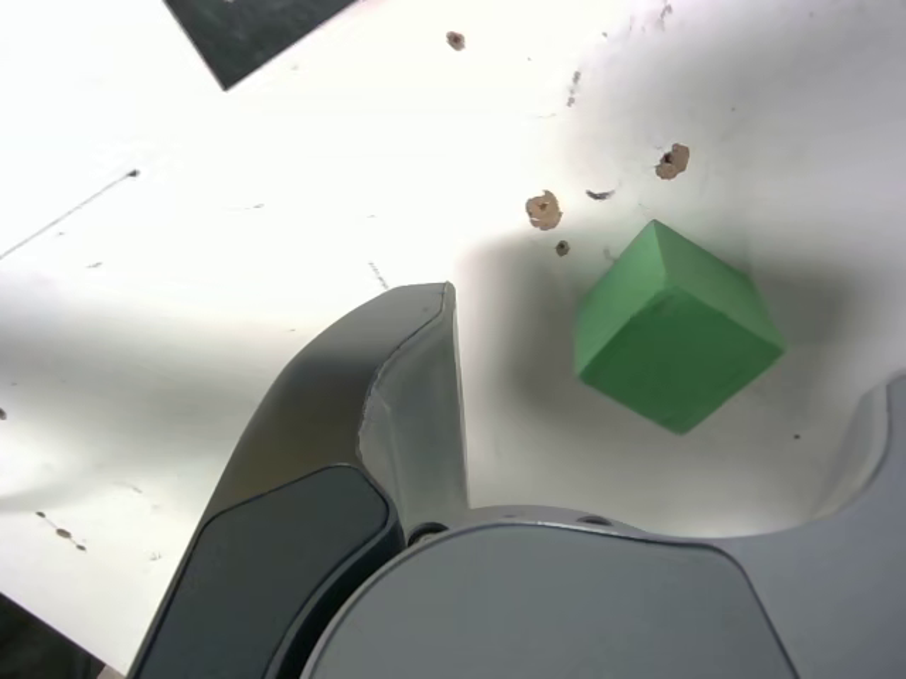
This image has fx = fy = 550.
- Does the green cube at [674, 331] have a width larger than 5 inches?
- no
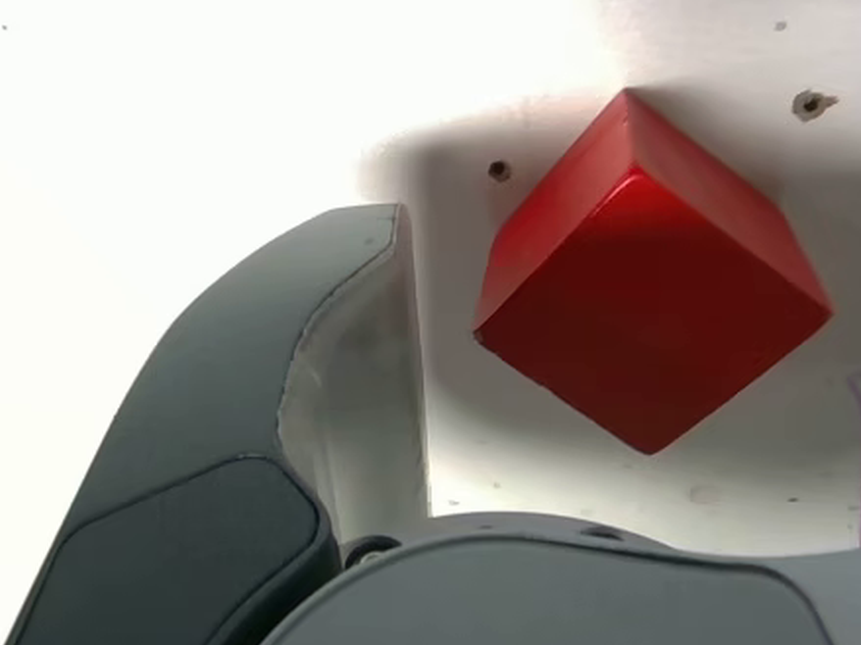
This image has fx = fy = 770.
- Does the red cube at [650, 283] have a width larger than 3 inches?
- no
